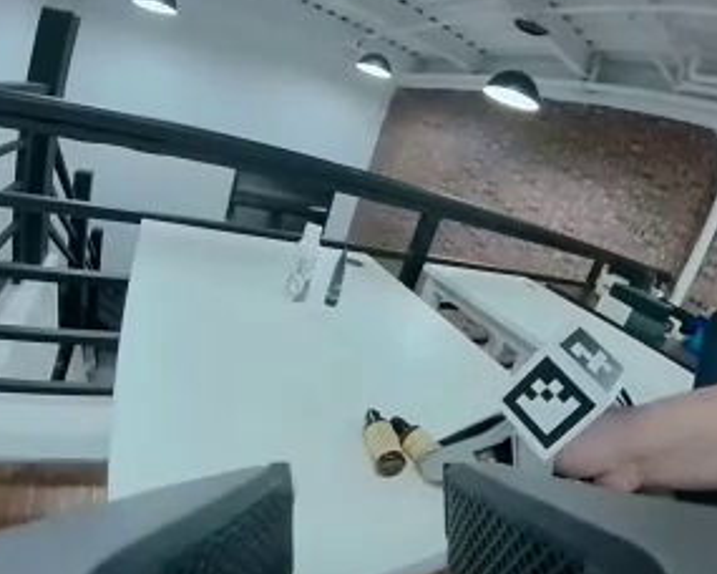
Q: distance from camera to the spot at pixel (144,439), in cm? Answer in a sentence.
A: The range from the camera to the spot at pixel (144,439) is 30.5 cm.
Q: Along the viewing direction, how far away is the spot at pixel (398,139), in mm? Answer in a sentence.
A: The estimated depth of the spot at pixel (398,139) from the camera is 6281 mm.
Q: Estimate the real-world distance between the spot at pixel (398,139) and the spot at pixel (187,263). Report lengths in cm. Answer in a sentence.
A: In the real scene, the spot at pixel (398,139) and the spot at pixel (187,263) are separated by 623.2 cm, point to point.
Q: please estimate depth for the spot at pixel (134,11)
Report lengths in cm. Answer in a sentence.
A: The estimated depth of the spot at pixel (134,11) from the camera is 404.8 cm.
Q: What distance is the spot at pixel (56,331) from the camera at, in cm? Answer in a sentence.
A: The distance from the camera to the spot at pixel (56,331) is 90.9 cm.
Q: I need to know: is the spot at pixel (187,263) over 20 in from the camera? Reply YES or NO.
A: YES
